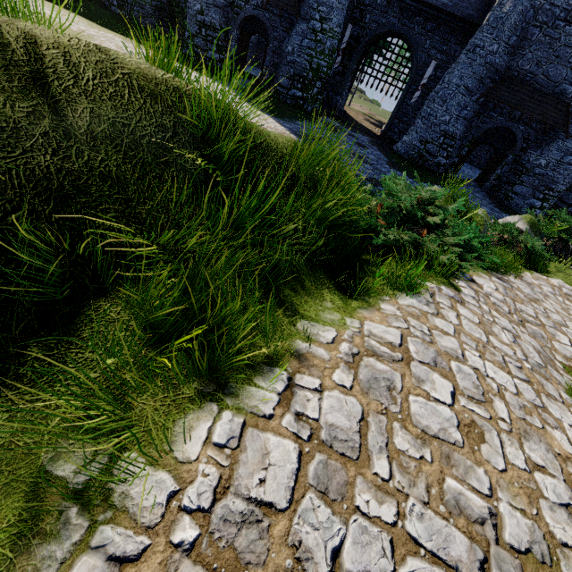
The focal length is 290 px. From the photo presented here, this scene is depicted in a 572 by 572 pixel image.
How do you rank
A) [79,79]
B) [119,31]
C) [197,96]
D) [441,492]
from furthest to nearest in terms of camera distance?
1. [119,31]
2. [197,96]
3. [79,79]
4. [441,492]

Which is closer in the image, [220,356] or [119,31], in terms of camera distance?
[220,356]

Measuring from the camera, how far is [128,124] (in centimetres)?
255

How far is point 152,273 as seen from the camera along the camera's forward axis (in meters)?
2.09

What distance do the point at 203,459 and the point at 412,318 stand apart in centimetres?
249

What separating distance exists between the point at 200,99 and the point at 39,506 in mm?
3708

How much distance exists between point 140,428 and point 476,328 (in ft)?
12.2

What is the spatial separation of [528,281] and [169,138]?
781 cm

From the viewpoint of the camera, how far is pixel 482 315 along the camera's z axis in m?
3.92

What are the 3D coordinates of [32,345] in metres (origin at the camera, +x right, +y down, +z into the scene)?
(-1.55, 0.36, 1.75)

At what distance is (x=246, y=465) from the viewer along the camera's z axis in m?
1.56

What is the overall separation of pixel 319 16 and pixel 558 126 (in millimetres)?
17434

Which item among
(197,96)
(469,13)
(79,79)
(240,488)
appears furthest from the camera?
(469,13)

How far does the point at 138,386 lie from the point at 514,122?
2747 cm

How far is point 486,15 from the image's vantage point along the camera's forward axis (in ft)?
62.9

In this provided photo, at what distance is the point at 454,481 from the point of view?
1867 mm

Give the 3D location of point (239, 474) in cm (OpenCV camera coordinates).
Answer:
(-25, 100, 153)

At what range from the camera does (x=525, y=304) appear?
202 inches

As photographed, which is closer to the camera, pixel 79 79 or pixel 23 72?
pixel 23 72

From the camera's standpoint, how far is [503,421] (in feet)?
7.95

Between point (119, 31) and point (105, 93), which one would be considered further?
point (119, 31)

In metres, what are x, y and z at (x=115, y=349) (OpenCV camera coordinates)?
(-1.12, 0.42, 1.88)

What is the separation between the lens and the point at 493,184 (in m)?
22.2
